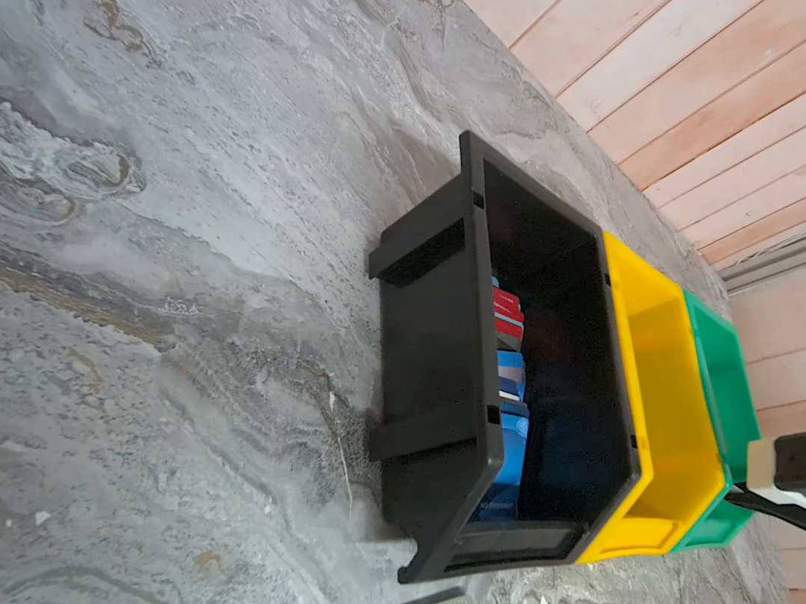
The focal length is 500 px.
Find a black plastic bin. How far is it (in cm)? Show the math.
Pixel: (463, 223)
Endpoints: (458, 175), (523, 565)
Span in the image = sqrt((523 - 458)^2 + (565 - 175)^2) = 395 px
Physical span: about 18.0 cm
Depth = focal length * physical span / span in the image = 500 * 18.0 / 395 = 22.8 cm
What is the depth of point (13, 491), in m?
0.15
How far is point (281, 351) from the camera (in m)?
0.22
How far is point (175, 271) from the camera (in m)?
0.20
